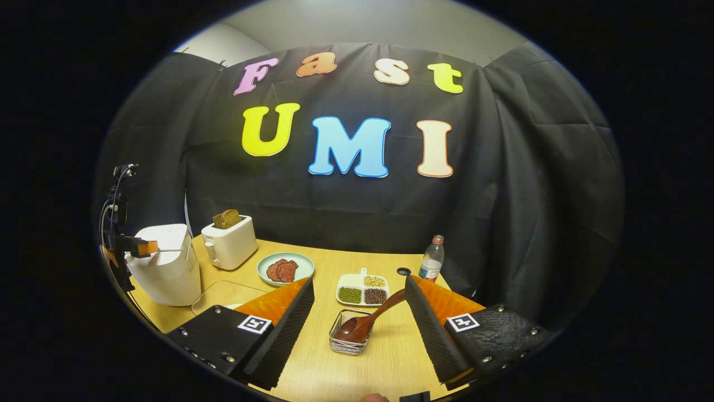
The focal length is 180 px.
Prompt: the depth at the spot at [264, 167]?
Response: approximately 29.6 in

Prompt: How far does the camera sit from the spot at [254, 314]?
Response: approximately 2.8 in

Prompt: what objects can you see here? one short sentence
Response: A toaster with bread, a white bin-like container, a plate of meat-like slices, a divided dish of grains or beans, a spoon in a wire basket, a bottle, and colorful letters on a curtain.

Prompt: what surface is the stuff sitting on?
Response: a light wood tabletop

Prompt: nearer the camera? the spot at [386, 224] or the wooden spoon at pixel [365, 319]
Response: the wooden spoon at pixel [365, 319]

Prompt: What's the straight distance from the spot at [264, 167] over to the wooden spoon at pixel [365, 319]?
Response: approximately 31.4 in

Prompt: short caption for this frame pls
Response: Gripper over a table of kitchen items

